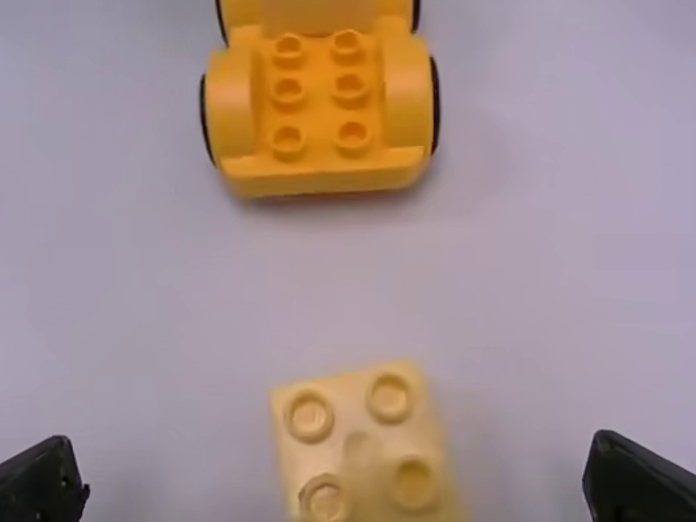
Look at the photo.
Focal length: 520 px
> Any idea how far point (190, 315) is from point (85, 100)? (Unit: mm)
Straight line: 88 mm.
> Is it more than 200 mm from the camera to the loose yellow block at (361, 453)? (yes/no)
no
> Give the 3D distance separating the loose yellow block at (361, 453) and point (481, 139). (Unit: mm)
Around 99 mm.
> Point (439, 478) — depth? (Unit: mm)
Estimated at 97 mm.
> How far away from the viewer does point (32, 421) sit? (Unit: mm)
The depth is 121 mm.
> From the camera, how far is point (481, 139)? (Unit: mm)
Around 155 mm.
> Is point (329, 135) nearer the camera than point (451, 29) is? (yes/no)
yes
